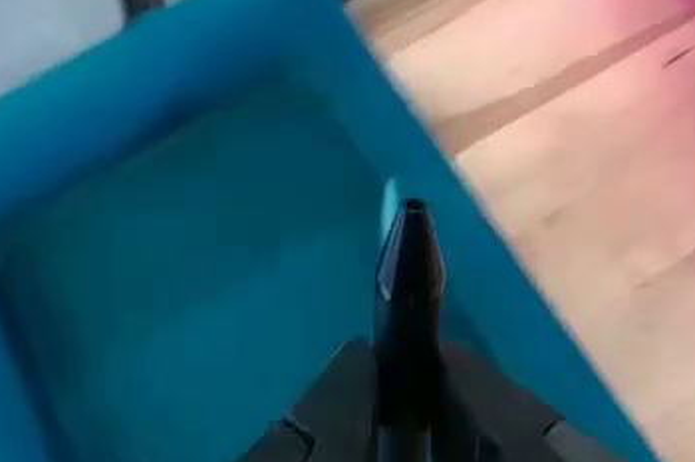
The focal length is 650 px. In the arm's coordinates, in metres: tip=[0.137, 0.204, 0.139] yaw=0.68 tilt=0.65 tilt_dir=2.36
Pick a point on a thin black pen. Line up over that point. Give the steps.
Thin black pen: at (398, 373)
Going straight down, the gripper lands at: (407, 371)
Offset right in the image ≈ -0.001 m
Offset up in the image ≈ -0.003 m
Image right, in the arm's axes = (cos(yaw), sin(yaw)) = (cos(0.68), sin(0.68)) = (0.778, 0.629)
Image up, in the arm's axes = (-sin(yaw), cos(yaw)) = (-0.629, 0.778)
Move = offset right * image right + offset up * image up = -0.001 * (0.778, 0.629) + (-0.003) * (-0.629, 0.778) = (0.001, -0.003) m
Target = tip + move = (0.137, 0.204) + (0.001, -0.003) = (0.138, 0.201) m
Length of the move = sqrt(0.001^2 + (-0.003)^2) = 0.003 m
Lined up before moving (within 0.02 m)? 0.003 < 0.02, so yes
